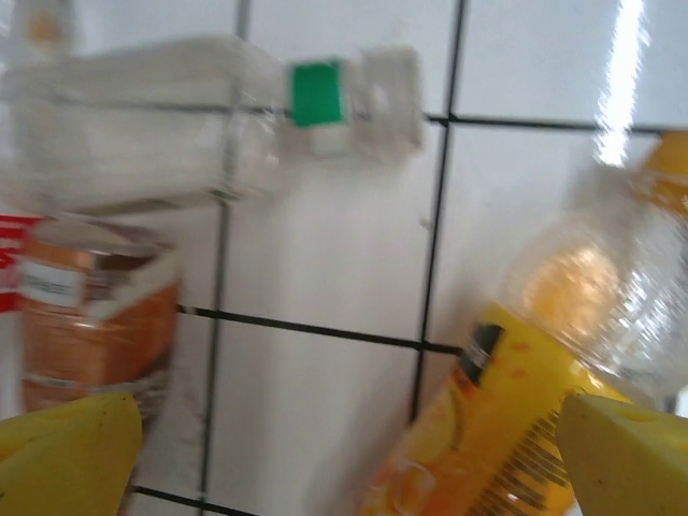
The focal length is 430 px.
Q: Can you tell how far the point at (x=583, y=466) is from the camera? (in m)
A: 0.085 m
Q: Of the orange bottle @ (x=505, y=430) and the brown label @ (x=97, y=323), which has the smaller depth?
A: The orange bottle
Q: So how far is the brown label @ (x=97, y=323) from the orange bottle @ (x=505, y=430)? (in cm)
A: 14.8 cm
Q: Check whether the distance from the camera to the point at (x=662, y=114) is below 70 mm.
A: No
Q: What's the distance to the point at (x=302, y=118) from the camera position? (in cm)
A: 14.9 cm
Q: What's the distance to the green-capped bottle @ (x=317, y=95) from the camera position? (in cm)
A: 14.8 cm
